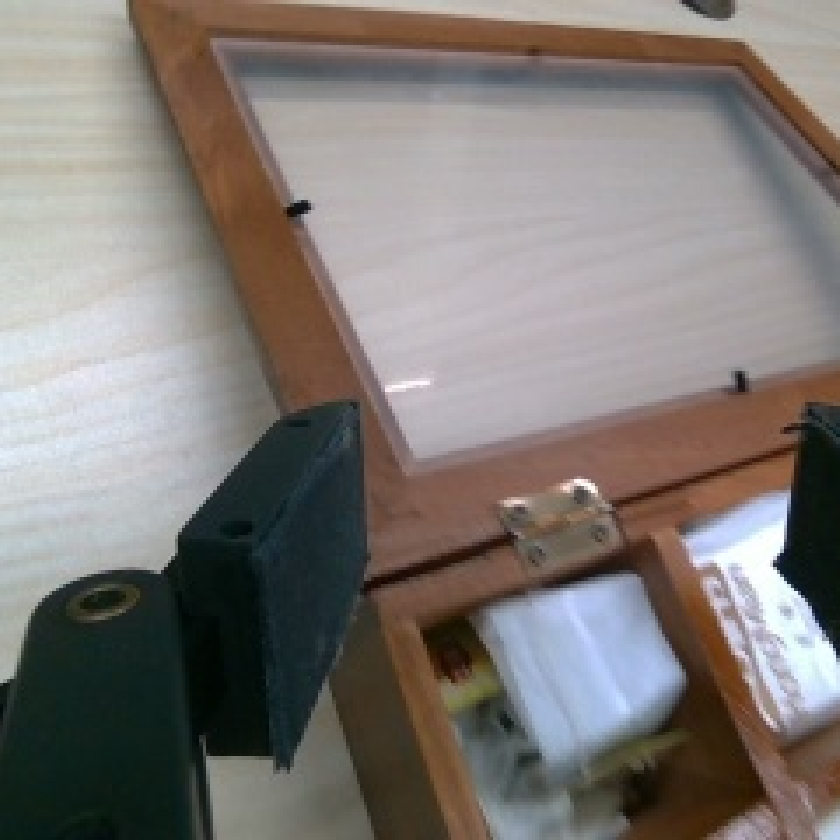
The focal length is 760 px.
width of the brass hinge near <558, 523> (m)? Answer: 0.016
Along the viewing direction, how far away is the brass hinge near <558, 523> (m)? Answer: 0.157
